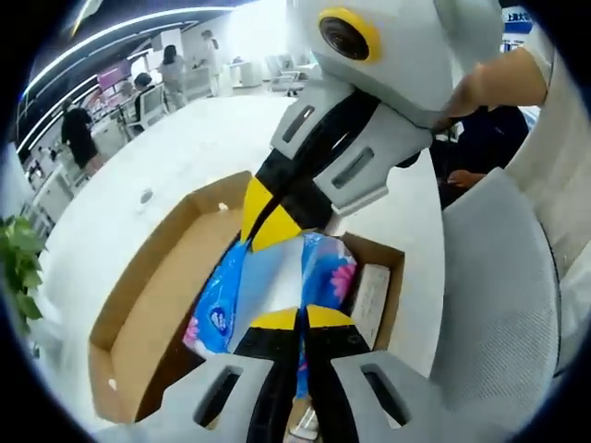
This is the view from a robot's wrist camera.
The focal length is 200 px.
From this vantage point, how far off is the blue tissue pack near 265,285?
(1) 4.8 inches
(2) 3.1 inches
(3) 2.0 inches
(1) 4.8 inches
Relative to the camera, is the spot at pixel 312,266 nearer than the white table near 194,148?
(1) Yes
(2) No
(1) Yes
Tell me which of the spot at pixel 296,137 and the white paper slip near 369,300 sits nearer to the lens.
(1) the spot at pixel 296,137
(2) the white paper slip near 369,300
(1) the spot at pixel 296,137
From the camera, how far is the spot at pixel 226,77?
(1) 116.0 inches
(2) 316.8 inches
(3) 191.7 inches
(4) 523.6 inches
(1) 116.0 inches
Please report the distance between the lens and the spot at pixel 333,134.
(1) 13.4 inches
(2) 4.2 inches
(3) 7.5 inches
(2) 4.2 inches
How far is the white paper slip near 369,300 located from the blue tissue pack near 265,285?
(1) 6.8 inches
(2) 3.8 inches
(2) 3.8 inches
